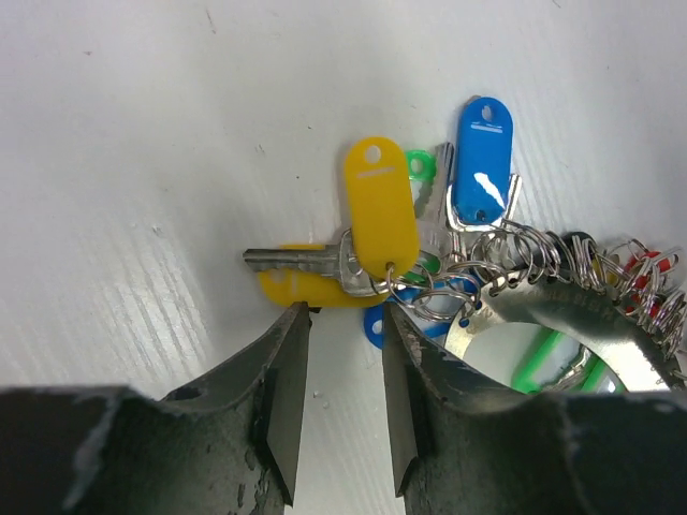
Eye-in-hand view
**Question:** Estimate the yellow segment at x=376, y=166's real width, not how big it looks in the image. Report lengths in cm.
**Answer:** ~2.1 cm

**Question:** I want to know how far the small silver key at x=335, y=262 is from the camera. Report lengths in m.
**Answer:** ~0.147 m

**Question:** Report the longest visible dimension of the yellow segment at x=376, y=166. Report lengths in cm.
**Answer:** ~4.4 cm

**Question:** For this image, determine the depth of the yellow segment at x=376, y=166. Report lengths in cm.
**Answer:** ~14.6 cm

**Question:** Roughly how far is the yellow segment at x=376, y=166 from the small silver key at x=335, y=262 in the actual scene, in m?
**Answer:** ~0.036 m

